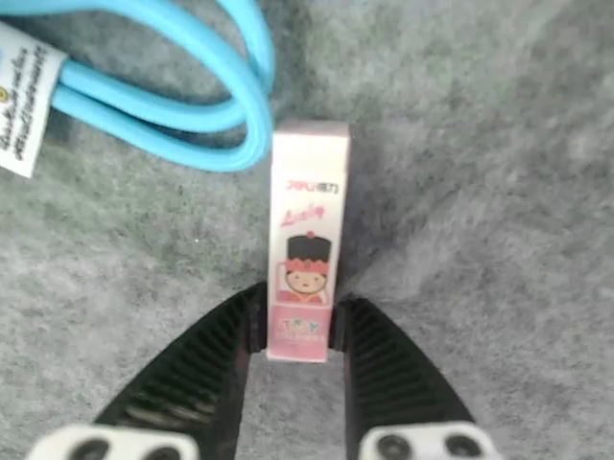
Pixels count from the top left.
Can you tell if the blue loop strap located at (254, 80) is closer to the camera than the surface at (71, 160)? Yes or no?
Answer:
yes
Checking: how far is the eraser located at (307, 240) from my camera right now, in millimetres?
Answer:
Looks like 99 mm.
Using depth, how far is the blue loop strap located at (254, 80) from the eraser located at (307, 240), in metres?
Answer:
About 0.036 m apart.
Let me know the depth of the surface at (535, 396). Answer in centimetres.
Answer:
It's roughly 13.5 cm from the lens.
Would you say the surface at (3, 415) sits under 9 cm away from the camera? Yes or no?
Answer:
no
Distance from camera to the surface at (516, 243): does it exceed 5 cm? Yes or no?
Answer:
yes
